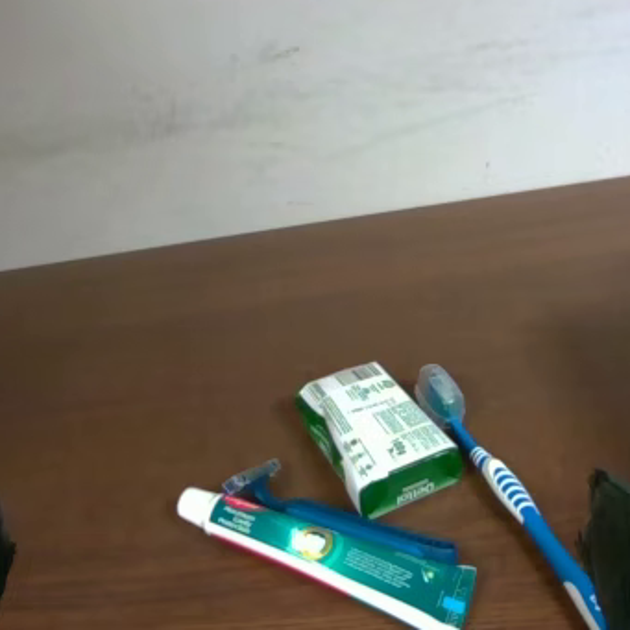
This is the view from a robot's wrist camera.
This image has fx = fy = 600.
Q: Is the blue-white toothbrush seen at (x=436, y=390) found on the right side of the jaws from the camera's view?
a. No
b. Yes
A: b. Yes
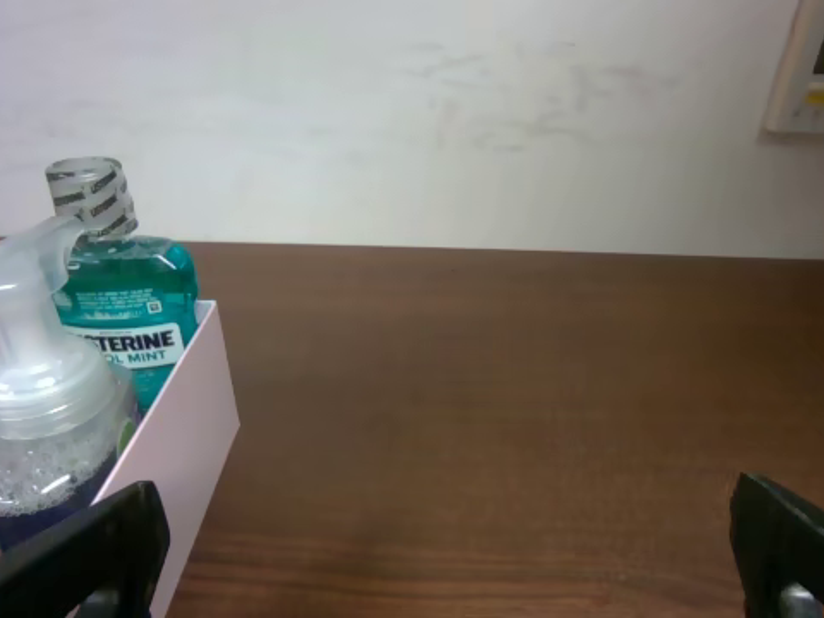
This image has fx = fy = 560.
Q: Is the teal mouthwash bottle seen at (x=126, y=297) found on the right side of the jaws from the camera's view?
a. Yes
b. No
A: b. No
